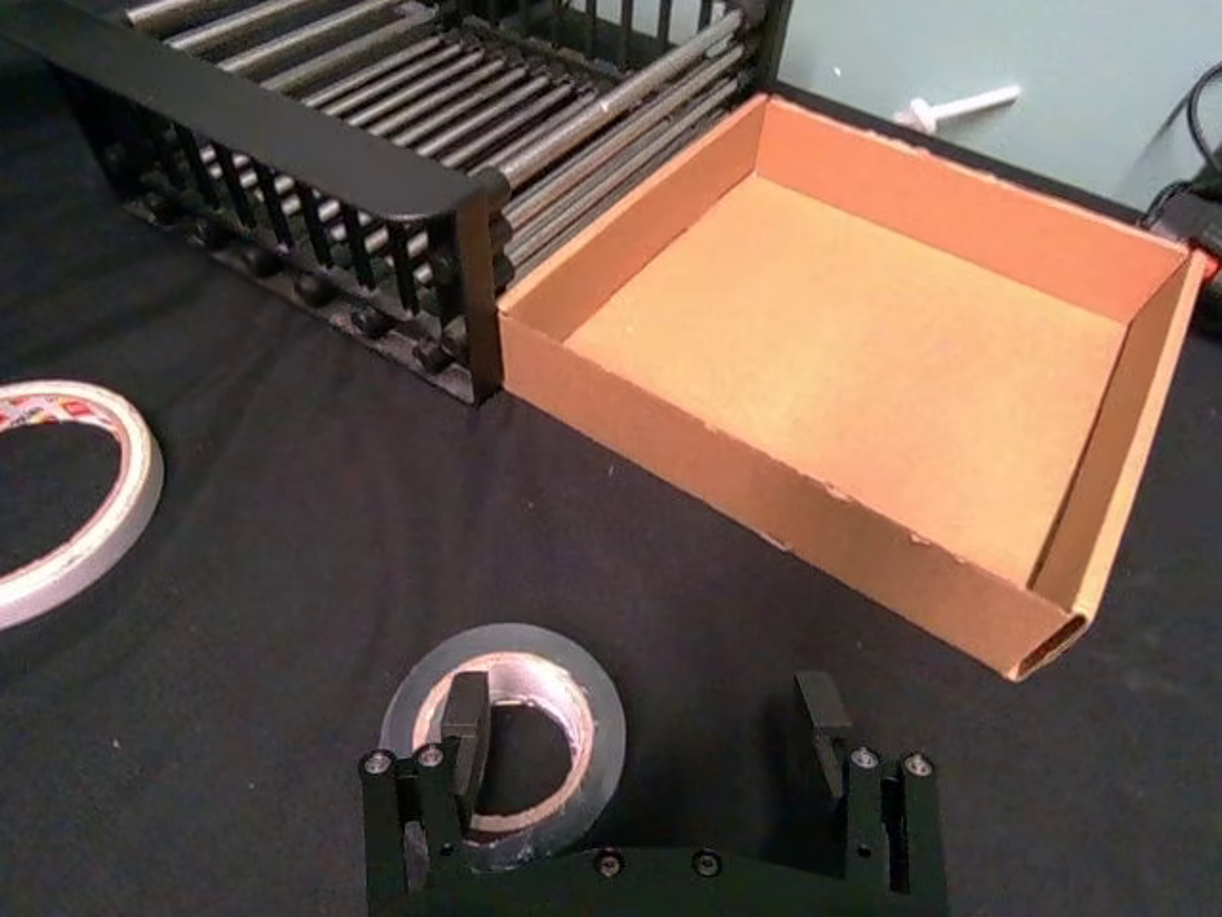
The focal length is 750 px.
the brown box measured width - 202 millimetres
straight-line distance the white tape at (x=48, y=581) to the brown box at (x=892, y=354) - 303 millimetres
farther target (the brown box, the white tape at (x=48, y=581)) - the brown box
